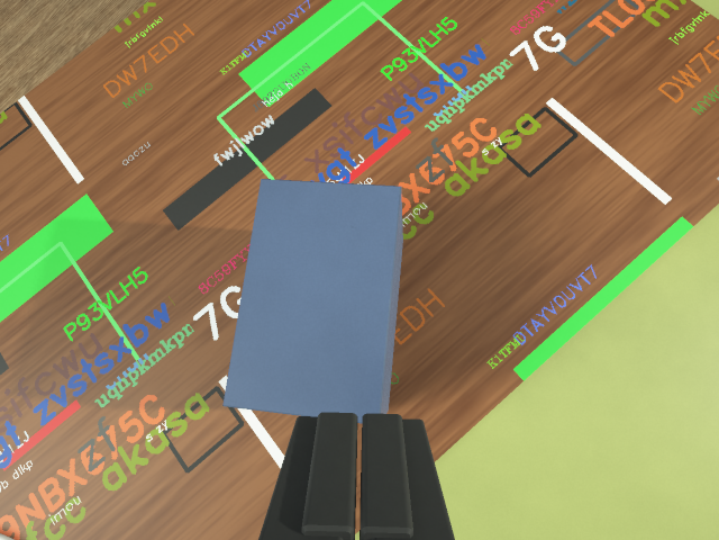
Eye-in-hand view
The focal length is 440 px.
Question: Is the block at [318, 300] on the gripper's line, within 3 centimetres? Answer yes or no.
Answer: yes

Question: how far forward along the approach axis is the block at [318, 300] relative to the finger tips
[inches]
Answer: 3.0

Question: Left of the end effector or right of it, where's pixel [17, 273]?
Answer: left

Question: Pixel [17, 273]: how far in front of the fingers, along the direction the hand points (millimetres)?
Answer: 163

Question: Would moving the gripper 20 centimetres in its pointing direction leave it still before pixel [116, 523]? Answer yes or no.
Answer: no

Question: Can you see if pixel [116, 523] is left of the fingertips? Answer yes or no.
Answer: yes

